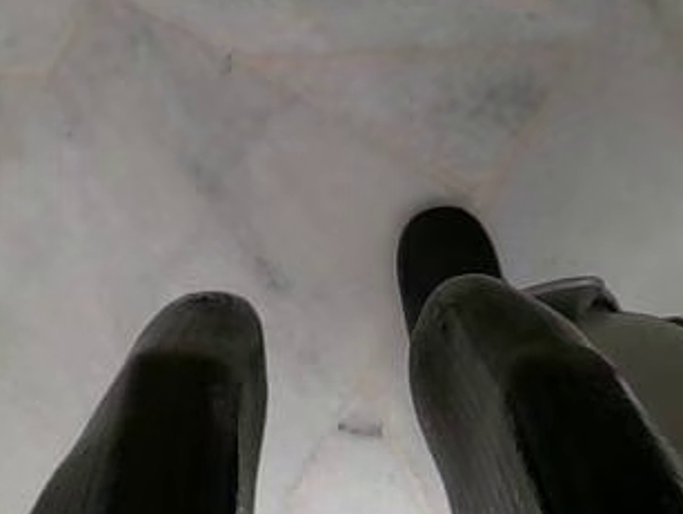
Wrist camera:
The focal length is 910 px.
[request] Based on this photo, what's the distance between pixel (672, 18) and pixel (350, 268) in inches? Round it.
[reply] 11 inches
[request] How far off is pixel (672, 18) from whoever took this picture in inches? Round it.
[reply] 26 inches
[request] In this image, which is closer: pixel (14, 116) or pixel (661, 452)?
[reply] pixel (661, 452)
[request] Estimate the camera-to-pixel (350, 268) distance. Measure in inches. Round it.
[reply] 26 inches
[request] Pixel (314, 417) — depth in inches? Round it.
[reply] 27 inches
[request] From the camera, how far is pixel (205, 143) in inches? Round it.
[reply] 26 inches
